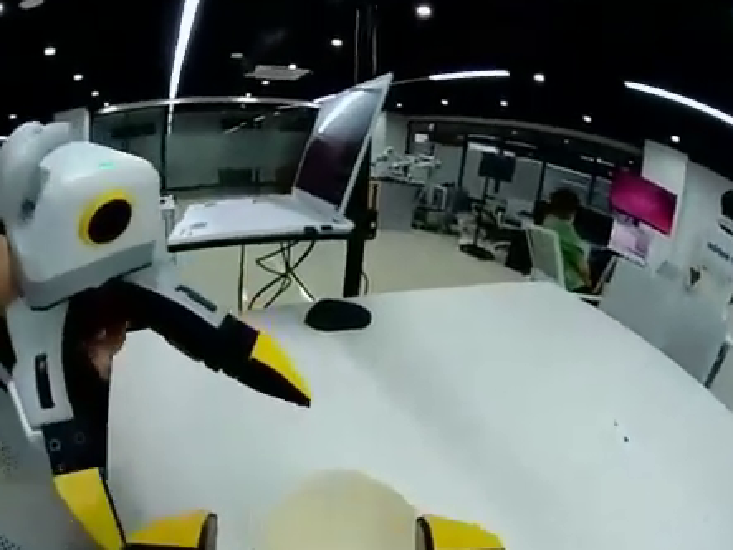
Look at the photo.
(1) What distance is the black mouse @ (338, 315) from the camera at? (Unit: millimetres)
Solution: 550 mm
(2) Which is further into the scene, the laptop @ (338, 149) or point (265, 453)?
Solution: The laptop @ (338, 149)
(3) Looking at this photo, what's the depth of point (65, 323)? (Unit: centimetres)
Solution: 11.7 cm
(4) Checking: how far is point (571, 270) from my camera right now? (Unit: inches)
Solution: 71.8 in
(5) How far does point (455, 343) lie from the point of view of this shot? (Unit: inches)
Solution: 21.6 in
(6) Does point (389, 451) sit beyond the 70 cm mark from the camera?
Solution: Nope
